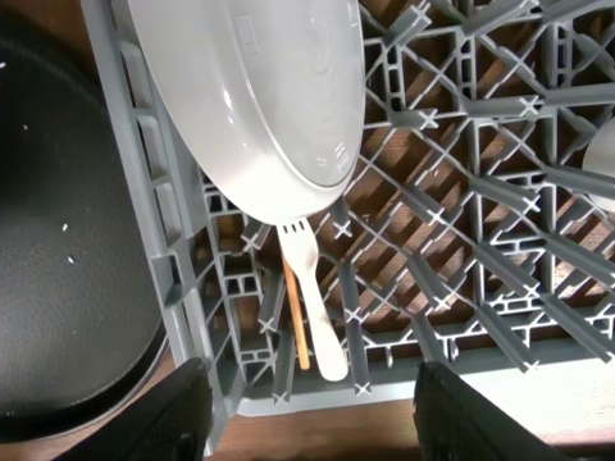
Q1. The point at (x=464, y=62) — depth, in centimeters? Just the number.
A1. 28.3

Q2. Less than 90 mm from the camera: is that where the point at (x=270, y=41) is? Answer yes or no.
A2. No

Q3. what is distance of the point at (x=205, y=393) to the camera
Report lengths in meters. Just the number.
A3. 0.095

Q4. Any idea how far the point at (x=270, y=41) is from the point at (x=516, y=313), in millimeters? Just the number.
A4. 297

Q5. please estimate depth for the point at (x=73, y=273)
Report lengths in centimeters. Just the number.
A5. 34.4

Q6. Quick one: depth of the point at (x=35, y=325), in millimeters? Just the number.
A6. 359

